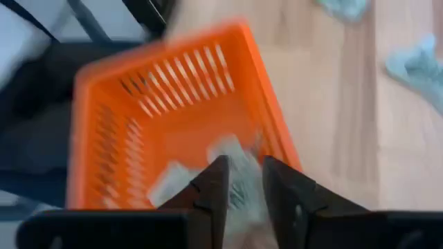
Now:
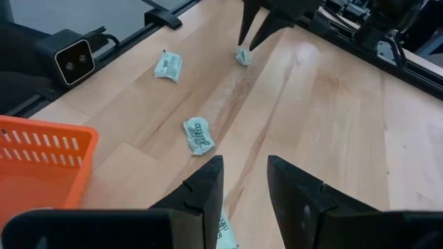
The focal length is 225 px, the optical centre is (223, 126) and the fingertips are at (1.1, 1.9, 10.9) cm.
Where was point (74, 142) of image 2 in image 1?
[219, 52]
